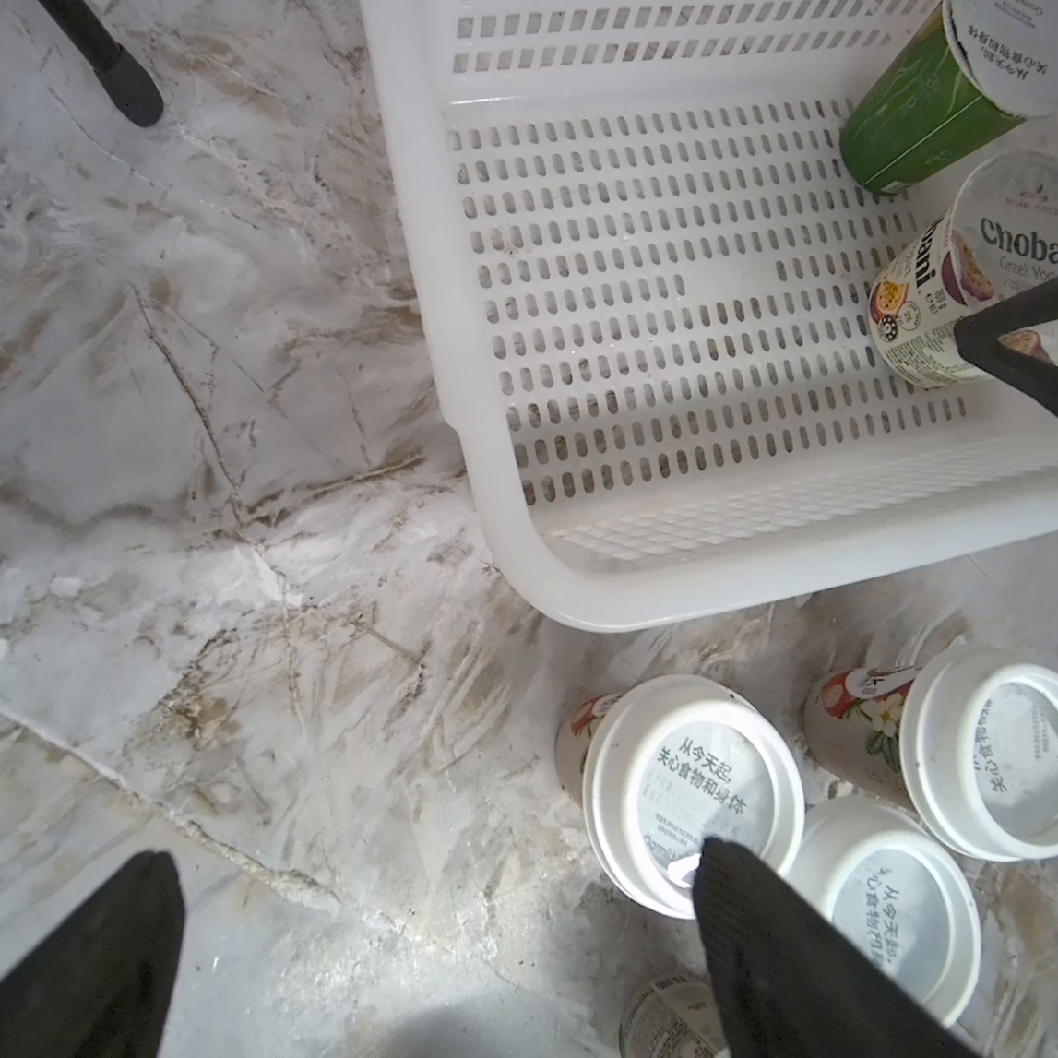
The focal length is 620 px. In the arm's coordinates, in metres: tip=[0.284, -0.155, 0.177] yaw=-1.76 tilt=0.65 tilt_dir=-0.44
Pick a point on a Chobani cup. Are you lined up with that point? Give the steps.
Chobani cup: pixel (974, 268)
Spot straight below the gripper: (367, 723)
Gap right in the picture ≈ 0.237 m
Gap up in the picture ≈ 0.171 m
Picture right, in the arm's axes = (cos(yaw), sin(yaw)) = (cos(-1.76), sin(-1.76)) = (-0.188, -0.982)
Picture up, in the arm's axes = (-sin(yaw), cos(yaw)) = (0.982, -0.188)
Move = gap right × picture right + gap up × picture up = 0.237 × (-0.188, -0.982) + 0.171 × (0.982, -0.188) = (0.123, -0.265) m
Goal = tip + move = (0.284, -0.155) + (0.123, -0.265) = (0.407, -0.420) m
Distance to move = √(0.123² + (-0.265)²) = 0.292 m
Lined up (within 0.02 m)? 0.292 ≥ 0.02, so no
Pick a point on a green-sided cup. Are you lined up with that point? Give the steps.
Green-sided cup: pixel (927, 116)
Spot straight below the gripper: (367, 723)
Gap right in the picture ≈ 0.229 m
Gap up in the picture ≈ 0.238 m
Picture right, in the arm's axes = (cos(yaw), sin(yaw)) = (cos(-1.76), sin(-1.76)) = (-0.188, -0.982)
Picture up, in the arm's axes = (-sin(yaw), cos(yaw)) = (0.982, -0.188)
Move = gap right × picture right + gap up × picture up = 0.229 × (-0.188, -0.982) + 0.238 × (0.982, -0.188) = (0.191, -0.270) m
Goal = tip + move = (0.284, -0.155) + (0.191, -0.270) = (0.475, -0.425) m
Distance to move = √(0.191² + (-0.270)²) = 0.331 m
Lined up (within 0.02 m)? 0.331 ≥ 0.02, so no
